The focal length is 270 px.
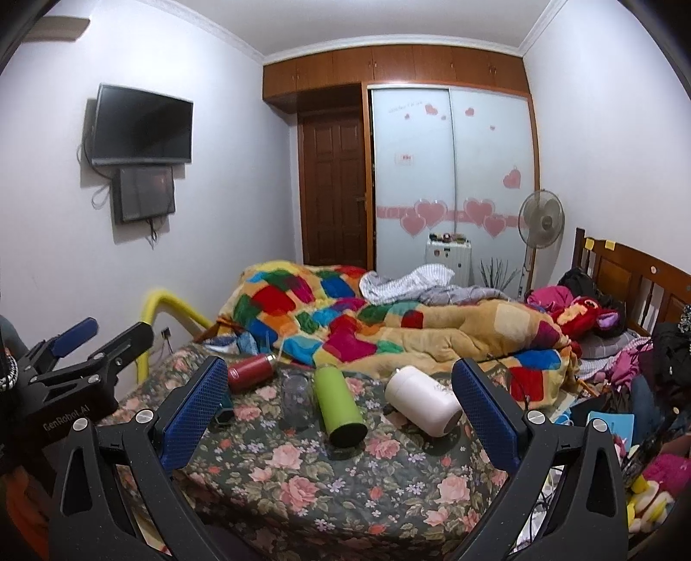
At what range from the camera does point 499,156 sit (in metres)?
1.78

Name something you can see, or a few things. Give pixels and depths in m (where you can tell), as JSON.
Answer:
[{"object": "headboard", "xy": [635, 276]}, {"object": "bottle", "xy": [251, 372], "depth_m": 0.538}, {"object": "rumpled quilt", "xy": [389, 328], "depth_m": 0.916}, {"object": "bed", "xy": [346, 488], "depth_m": 0.318}, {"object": "wide tumbler", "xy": [423, 406], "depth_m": 0.387}, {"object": "tall flask", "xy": [339, 410], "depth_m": 0.409}]

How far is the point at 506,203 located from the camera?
6.182 ft

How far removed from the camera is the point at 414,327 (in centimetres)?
93.0

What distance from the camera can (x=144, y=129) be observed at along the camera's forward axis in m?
0.96

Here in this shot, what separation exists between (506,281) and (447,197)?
89.5 centimetres

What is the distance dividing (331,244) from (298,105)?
1675 mm

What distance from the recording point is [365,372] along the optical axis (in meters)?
0.71

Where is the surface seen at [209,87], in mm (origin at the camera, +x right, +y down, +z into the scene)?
(-958, -1488, 1419)

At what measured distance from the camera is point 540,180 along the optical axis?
1.69m

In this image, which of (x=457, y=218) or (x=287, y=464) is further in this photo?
(x=457, y=218)

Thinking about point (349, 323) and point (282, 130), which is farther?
point (282, 130)

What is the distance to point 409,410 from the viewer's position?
410mm

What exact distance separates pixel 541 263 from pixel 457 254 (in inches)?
33.74

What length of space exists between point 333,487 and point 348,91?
279.8 cm

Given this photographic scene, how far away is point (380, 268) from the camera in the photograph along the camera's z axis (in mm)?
2415

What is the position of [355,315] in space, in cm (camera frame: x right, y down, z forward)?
(7.1, 11.5, 103.7)
